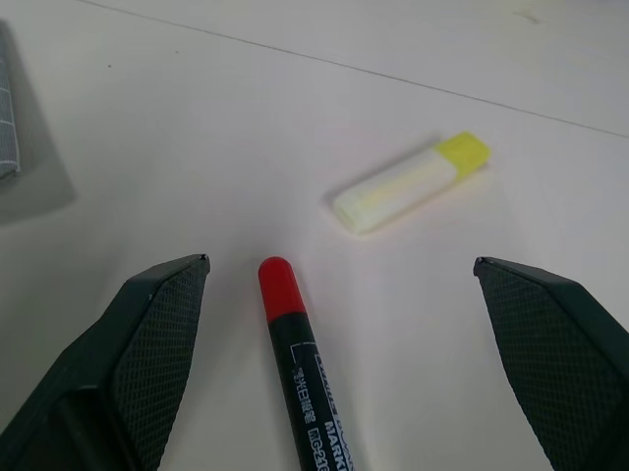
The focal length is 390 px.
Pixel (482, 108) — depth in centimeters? 30.3
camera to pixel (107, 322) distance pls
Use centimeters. 6.5
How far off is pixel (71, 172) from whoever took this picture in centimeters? 21.1
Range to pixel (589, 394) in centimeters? 6.2
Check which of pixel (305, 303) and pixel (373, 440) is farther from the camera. pixel (305, 303)
